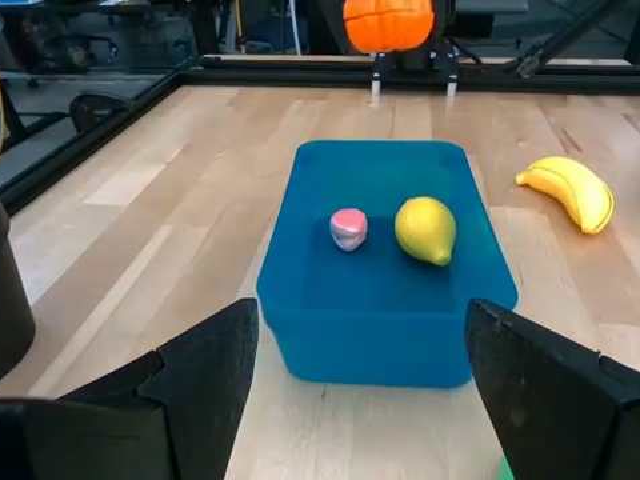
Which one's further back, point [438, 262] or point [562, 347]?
point [438, 262]
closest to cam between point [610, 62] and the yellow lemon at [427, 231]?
yellow lemon at [427, 231]
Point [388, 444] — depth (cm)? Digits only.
21.4
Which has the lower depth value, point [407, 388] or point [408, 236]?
point [407, 388]
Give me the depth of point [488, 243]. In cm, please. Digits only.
24.6
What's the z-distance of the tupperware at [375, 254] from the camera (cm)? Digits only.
33.2
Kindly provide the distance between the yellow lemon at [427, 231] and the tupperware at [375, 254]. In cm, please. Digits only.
4.9
